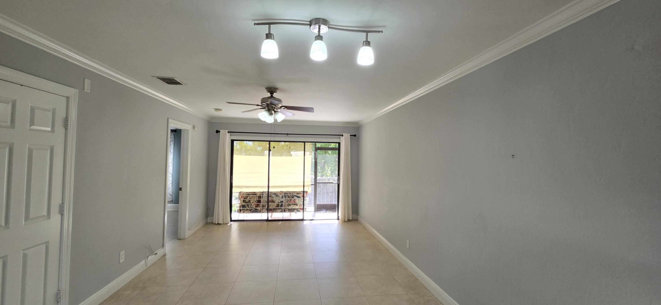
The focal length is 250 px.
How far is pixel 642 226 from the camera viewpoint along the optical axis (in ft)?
3.76

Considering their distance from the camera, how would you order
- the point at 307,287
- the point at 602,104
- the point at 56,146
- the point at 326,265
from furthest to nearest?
the point at 326,265
the point at 307,287
the point at 56,146
the point at 602,104

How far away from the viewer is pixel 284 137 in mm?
6129

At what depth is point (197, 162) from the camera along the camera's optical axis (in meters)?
5.19

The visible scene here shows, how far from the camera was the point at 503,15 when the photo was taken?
60.6 inches

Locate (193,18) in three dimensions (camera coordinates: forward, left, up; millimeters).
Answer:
(1612, 883, 863)

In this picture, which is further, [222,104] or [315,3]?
[222,104]

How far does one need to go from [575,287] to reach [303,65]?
8.27ft

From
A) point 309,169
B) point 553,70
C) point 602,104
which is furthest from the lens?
point 309,169

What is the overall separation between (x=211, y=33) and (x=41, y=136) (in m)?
1.63

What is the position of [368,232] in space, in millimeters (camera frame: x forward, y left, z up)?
(5289, -807, -1700)

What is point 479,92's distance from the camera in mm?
2223

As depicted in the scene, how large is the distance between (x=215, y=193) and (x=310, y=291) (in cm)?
390

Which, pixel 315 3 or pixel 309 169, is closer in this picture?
pixel 315 3

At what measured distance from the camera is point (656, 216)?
1.11 meters

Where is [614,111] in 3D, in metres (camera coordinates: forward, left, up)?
(1.26, -1.43, 0.21)

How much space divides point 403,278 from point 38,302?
3.52m

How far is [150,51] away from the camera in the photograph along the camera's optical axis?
7.04 ft

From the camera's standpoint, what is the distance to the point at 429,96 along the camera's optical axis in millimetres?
3021

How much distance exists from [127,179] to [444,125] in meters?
3.72

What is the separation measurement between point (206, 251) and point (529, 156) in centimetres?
443

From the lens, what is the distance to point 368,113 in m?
4.91
